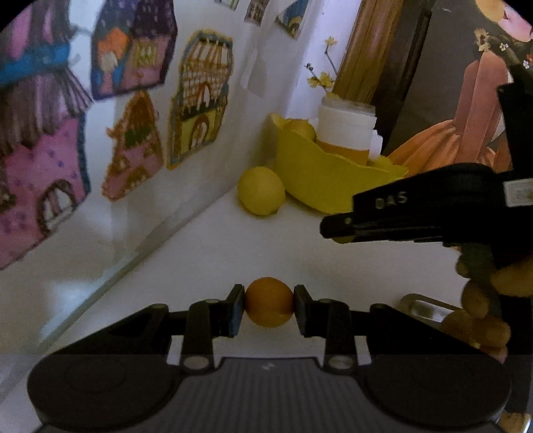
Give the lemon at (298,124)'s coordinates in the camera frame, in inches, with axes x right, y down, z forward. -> [1.8, -6.1, 13.2]
